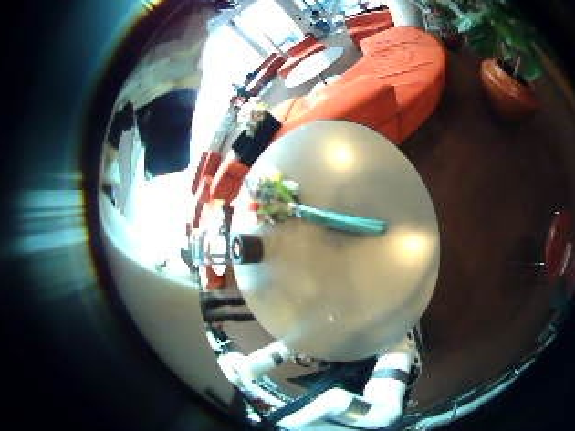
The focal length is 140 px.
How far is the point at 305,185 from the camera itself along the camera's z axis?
0.443 meters

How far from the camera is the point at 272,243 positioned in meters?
0.536

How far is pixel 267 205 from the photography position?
44.1 centimetres

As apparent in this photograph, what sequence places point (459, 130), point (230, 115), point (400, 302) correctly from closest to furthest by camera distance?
point (400, 302)
point (459, 130)
point (230, 115)

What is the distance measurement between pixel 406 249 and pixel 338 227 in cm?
16.4

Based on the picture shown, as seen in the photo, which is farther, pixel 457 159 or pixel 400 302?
pixel 457 159

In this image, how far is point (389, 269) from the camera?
24.0 cm

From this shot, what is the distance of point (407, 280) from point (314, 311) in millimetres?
287

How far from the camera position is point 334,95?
55.3cm

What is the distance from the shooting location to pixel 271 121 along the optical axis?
2.692ft

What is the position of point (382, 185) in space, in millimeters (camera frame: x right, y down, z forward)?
(218, -67, 261)

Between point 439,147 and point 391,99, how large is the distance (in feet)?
2.121

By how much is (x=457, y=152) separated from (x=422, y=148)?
305 mm

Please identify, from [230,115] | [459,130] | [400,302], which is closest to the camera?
[400,302]

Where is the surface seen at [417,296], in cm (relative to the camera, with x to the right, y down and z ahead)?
(24.9, 19.9, 18.6)

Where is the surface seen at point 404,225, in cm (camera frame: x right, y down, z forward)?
(24.1, 3.2, 22.1)

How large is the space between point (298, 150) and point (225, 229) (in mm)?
1600

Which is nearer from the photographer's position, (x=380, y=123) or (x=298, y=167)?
(x=298, y=167)

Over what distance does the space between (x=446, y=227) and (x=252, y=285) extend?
121.9 centimetres

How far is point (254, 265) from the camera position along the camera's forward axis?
0.619 m

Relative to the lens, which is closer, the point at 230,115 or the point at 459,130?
the point at 459,130

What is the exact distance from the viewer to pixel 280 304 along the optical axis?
0.492 m

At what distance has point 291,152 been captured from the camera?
524 millimetres
